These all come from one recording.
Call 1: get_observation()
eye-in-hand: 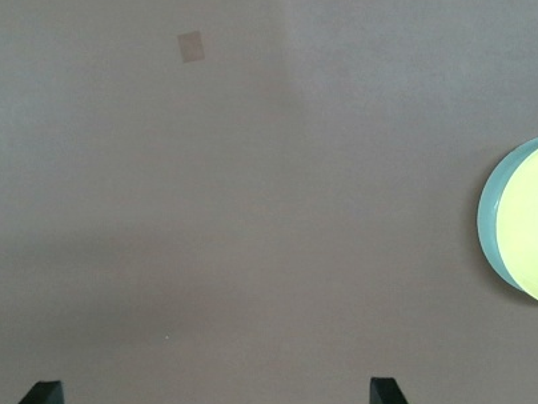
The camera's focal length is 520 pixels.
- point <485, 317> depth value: 581 mm.
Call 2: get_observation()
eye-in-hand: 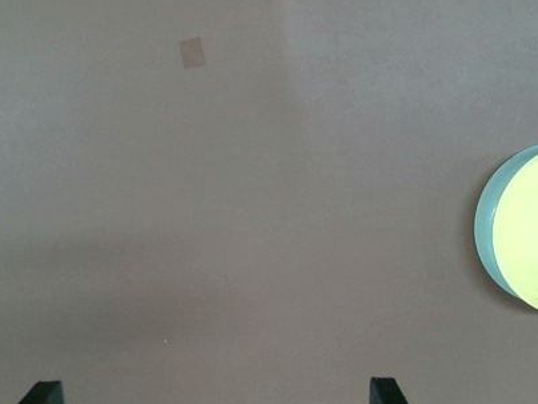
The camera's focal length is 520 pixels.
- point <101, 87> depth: 544 mm.
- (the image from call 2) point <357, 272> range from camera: 574 mm.
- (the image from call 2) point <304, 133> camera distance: 555 mm.
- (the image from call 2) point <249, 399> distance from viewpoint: 589 mm.
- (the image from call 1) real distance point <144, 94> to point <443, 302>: 395 mm.
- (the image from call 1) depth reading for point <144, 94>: 541 mm.
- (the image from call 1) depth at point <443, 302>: 578 mm.
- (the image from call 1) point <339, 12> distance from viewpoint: 535 mm.
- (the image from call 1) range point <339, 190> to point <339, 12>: 185 mm.
